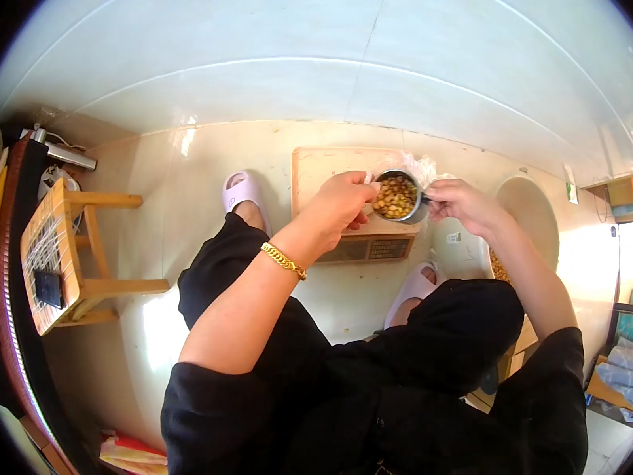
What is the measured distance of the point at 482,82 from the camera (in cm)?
40.9

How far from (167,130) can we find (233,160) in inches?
12.97

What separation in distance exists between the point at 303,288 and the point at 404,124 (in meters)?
0.614

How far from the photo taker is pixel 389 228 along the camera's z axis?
605mm

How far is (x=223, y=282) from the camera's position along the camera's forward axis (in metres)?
0.249

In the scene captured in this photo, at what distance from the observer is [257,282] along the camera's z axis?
0.223 m

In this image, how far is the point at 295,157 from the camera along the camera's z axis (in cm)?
59.9

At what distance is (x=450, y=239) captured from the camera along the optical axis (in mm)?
577

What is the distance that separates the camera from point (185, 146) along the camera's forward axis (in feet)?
2.354

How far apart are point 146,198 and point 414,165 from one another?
2.780ft

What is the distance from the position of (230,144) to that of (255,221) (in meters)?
0.324

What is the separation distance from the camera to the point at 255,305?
0.216 metres

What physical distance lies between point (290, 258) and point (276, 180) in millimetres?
525

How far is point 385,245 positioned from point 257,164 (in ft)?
1.491

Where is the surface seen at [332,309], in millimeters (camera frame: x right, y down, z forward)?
(47, 214, 706)

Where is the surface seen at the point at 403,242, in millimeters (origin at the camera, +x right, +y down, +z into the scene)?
(239, 13, 649)

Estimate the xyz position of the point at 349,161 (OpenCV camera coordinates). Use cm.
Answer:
(8.2, -19.5, 60.5)

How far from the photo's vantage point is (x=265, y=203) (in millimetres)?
686
